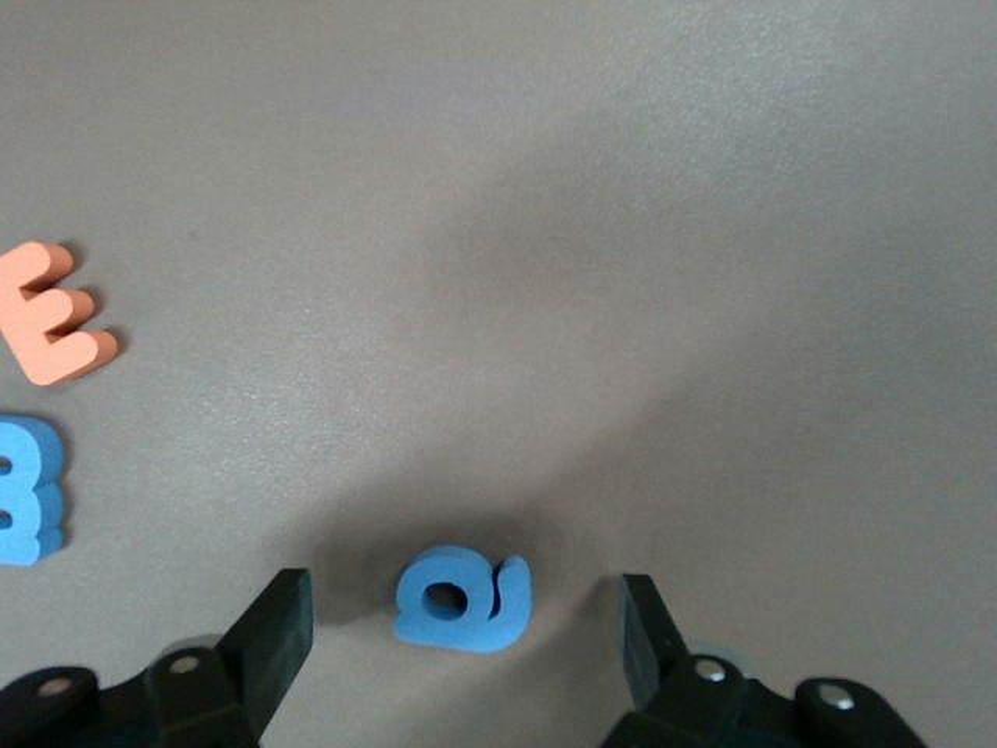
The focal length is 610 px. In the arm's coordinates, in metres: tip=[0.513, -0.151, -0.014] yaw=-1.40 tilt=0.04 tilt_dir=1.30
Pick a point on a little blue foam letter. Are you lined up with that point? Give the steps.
Little blue foam letter: at (463, 599)
Going straight down, the gripper lands at: (465, 609)
Offset right in the image ~ 0.000 m
Offset up in the image ~ 0.007 m
Image right, in the arm's axes = (cos(yaw), sin(yaw)) = (cos(-1.40), sin(-1.40)) = (0.170, -0.985)
Image up, in the arm's axes = (-sin(yaw), cos(yaw)) = (0.985, 0.170)
Move = offset right * image right + offset up * image up = 0.000 * (0.170, -0.985) + 0.007 * (0.985, 0.170) = (0.007, 0.001) m
Target = tip + move = (0.513, -0.151) + (0.007, 0.001) = (0.520, -0.150) m
Distance to move = sqrt(0.007**2 + 0.001**2) = 0.007 m
Lined up (within 0.02 m)? 0.007 < 0.02, so yes
